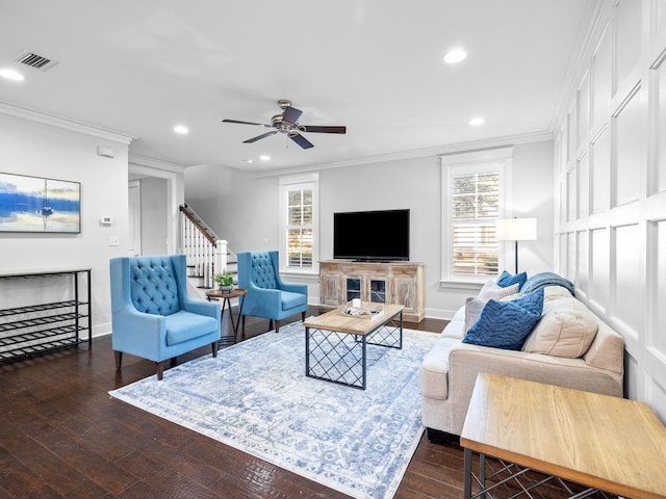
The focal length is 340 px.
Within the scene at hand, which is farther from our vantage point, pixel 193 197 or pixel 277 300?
pixel 193 197

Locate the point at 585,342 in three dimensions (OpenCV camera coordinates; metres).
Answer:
(1.30, 0.48, 1.73)

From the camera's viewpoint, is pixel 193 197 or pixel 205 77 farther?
pixel 193 197

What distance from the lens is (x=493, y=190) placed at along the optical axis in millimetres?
4895

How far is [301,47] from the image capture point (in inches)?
100

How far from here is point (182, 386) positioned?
281cm

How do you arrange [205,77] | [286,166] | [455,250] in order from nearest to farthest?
[205,77]
[455,250]
[286,166]

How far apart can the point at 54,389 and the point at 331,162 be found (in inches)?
193

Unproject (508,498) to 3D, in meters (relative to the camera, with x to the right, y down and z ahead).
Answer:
(0.82, 1.17, 1.58)

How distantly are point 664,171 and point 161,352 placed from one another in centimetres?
338

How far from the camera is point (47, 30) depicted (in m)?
2.32

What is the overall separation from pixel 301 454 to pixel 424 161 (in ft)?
15.1

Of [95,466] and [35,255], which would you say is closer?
[95,466]

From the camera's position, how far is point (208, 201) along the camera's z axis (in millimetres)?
7641

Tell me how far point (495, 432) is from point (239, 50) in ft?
9.42

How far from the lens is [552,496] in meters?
1.61

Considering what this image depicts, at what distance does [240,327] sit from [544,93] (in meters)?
4.54

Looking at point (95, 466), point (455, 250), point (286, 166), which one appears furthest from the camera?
point (286, 166)

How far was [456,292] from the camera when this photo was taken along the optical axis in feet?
16.9

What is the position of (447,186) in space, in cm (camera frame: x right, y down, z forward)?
(177, -97, 517)

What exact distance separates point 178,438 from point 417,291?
149 inches

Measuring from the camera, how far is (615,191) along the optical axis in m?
1.81

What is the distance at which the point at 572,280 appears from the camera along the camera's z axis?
117 inches
